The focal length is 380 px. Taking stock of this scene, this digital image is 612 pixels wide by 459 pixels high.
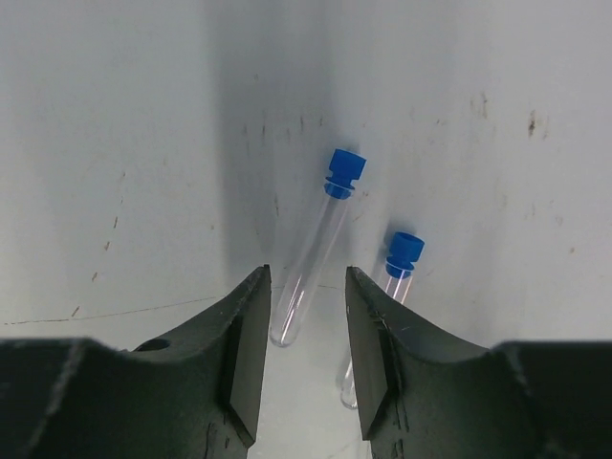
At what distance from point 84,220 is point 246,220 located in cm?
6.3

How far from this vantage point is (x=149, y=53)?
0.129 meters

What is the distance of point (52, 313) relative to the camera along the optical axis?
157 millimetres

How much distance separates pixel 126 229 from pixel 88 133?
3.8 cm

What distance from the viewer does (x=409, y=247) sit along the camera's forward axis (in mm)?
149

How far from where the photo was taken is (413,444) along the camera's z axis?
0.062 m

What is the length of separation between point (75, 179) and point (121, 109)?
0.108 ft

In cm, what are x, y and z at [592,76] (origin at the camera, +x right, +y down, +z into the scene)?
(10.7, -5.9, 14.0)

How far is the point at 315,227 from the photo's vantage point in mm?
152

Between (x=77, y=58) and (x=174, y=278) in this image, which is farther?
(x=174, y=278)

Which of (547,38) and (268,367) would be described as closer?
(547,38)

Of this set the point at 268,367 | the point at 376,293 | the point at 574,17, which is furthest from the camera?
the point at 268,367

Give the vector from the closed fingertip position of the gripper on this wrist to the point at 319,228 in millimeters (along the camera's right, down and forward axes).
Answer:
(5, -18, 3)

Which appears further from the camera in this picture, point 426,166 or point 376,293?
point 426,166

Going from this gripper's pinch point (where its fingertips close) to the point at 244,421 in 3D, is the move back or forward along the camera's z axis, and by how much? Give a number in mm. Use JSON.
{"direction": "back", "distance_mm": 63}

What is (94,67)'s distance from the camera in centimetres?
12.9

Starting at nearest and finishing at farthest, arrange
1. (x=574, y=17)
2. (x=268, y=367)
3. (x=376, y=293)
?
(x=376, y=293), (x=574, y=17), (x=268, y=367)

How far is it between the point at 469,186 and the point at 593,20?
7.2 cm

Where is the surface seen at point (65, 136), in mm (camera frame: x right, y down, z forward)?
(-90, -35, 136)

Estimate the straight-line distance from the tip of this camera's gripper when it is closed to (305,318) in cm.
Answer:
2.7

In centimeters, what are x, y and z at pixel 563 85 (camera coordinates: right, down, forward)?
(9.6, -5.6, 14.1)

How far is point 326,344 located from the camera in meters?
0.170

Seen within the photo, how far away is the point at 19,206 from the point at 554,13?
211mm

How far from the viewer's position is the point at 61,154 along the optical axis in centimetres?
13.8

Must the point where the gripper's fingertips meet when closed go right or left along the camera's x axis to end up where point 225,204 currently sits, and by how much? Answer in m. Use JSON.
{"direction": "left", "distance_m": 0.032}

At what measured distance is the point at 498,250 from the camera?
6.33 inches
